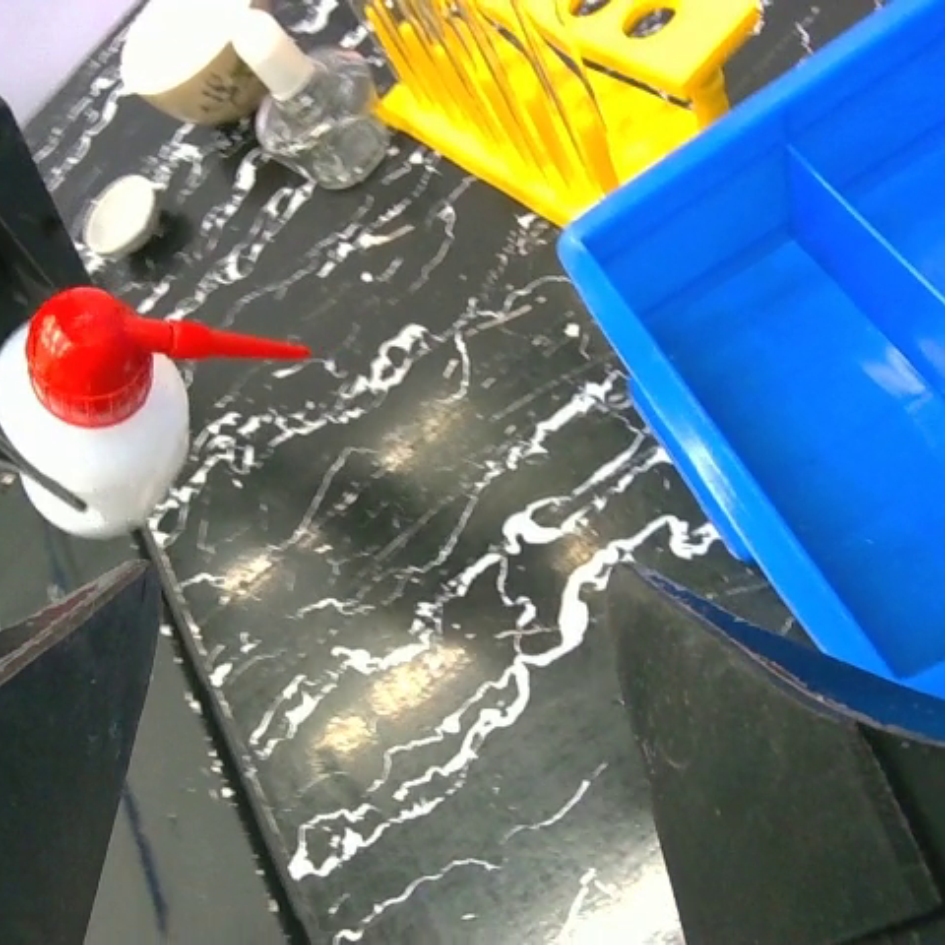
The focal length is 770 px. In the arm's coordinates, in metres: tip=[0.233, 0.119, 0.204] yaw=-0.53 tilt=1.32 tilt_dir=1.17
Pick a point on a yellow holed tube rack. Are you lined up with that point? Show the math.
Yellow holed tube rack: pixel (554, 99)
Going straight down, the gripper lands at: (606, 703)
Gap right in the image ≈ 0.027 m (as if seen from straight overhead; perspective puts the point's pixel left of the landing spot)
Gap up in the image ≈ 0.233 m
Image right, in the arm's axes = (cos(yaw), sin(yaw)) = (cos(-0.53), sin(-0.53)) = (0.863, -0.506)
Image up, in the arm's axes = (-sin(yaw), cos(yaw)) = (0.506, 0.863)
Move = gap right × image right + gap up × image up = 0.027 × (0.863, -0.506) + 0.233 × (0.506, 0.863) = (0.141, 0.187) m
New position = tip + move = (0.233, 0.119) + (0.141, 0.187) = (0.374, 0.306) m
Length of the move = √(0.141² + 0.187²) = 0.234 m
Lined up (within 0.02 m)? 0.234 ≥ 0.02, so no
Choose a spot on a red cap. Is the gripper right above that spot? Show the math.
Red cap: pixel (91, 345)
Going straight down, the gripper lands at: (606, 703)
Gap right in the image ≈ -0.078 m
Gap up in the image ≈ 0.071 m
Image right, in the arm's axes = (cos(yaw), sin(yaw)) = (cos(-0.53), sin(-0.53)) = (0.863, -0.506)
Image up, in the arm's axes = (-sin(yaw), cos(yaw)) = (0.506, 0.863)
Move = gap right × image right + gap up × image up = -0.078 × (0.863, -0.506) + 0.071 × (0.506, 0.863) = (-0.031, 0.101) m
New position = tip + move = (0.233, 0.119) + (-0.031, 0.101) = (0.202, 0.220) m
Length of the move = √((-0.031)² + 0.101²) = 0.106 m
Lined up (within 0.02 m)? 0.106 ≥ 0.02, so no
